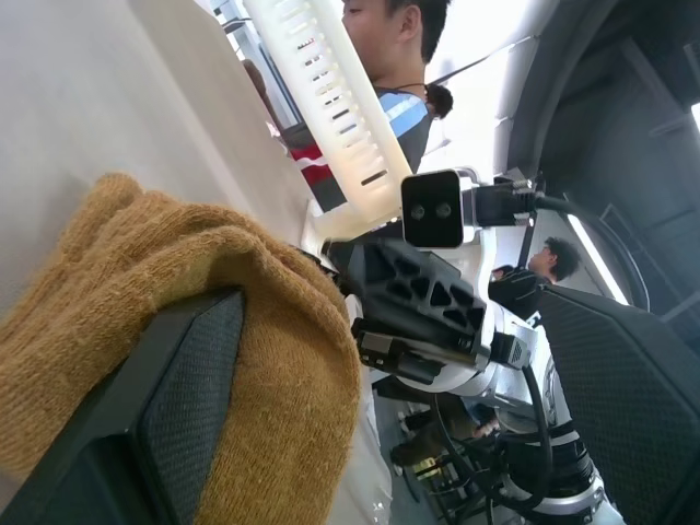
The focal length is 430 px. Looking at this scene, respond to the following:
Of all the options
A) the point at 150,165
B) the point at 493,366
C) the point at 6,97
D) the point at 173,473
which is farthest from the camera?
the point at 493,366

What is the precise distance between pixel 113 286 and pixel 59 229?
0.051m

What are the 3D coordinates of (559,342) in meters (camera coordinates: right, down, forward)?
(0.044, 0.017, 0.090)

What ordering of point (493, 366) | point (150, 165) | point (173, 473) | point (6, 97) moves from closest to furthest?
point (173, 473) → point (6, 97) → point (150, 165) → point (493, 366)

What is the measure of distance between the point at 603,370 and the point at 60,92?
0.574 feet

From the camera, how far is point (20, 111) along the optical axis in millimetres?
119

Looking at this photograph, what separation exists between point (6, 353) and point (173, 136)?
171mm

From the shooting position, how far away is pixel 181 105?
258mm

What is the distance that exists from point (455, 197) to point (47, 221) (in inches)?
6.51

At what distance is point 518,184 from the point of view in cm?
20.1

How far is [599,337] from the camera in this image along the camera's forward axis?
7.5cm

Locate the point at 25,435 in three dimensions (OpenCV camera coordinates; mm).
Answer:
(-52, 27, 67)

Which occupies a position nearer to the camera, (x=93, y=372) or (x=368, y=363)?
(x=93, y=372)

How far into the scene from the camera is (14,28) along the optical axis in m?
0.136

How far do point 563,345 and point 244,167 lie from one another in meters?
0.285

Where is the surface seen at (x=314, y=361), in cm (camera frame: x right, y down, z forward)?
(-0.9, 2.4, 10.4)

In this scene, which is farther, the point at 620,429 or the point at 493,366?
the point at 493,366

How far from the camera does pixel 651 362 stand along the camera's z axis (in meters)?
0.064

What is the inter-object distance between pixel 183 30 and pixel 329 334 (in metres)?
0.369

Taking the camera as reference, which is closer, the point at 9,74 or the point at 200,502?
the point at 200,502

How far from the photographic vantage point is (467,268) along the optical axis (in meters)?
0.219

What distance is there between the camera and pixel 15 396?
67 mm

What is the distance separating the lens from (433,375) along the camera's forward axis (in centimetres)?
19.6
